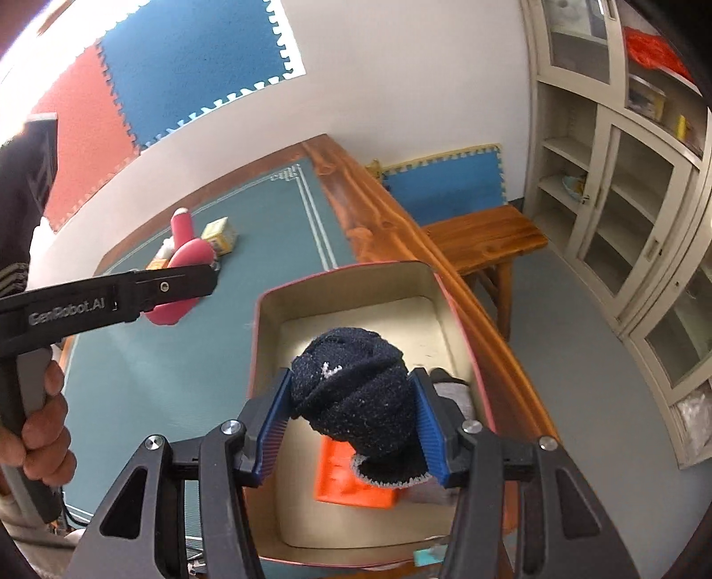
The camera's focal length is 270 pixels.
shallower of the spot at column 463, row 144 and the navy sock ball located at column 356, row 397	The navy sock ball located at column 356, row 397
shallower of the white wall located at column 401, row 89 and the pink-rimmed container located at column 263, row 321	The pink-rimmed container
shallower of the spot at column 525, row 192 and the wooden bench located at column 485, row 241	The wooden bench located at column 485, row 241
